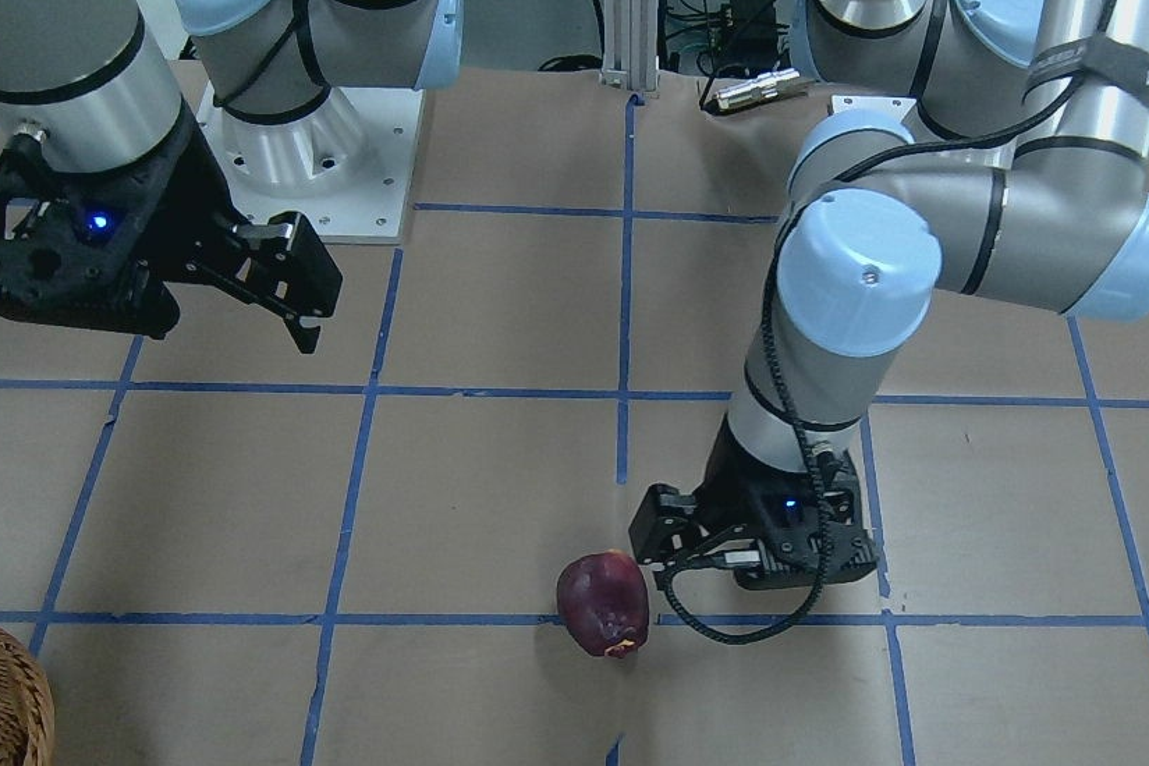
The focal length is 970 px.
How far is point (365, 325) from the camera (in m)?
1.000
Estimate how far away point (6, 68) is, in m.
0.375
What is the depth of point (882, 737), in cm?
81.1
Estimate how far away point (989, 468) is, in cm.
94.8
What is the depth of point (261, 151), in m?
1.025
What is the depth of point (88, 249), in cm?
42.1
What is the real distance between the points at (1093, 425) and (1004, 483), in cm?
12.4
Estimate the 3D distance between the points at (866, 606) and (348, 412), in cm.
53.0
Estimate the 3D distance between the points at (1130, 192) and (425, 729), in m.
0.647
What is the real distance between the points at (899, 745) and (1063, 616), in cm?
20.0
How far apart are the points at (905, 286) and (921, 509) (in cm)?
49.1
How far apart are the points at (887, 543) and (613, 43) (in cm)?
67.9
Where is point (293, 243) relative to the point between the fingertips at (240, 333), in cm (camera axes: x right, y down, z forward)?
7.1, -3.4, -9.1
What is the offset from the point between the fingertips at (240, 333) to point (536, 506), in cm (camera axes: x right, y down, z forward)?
13.2, 11.6, 30.8
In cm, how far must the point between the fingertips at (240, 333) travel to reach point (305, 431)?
35.5
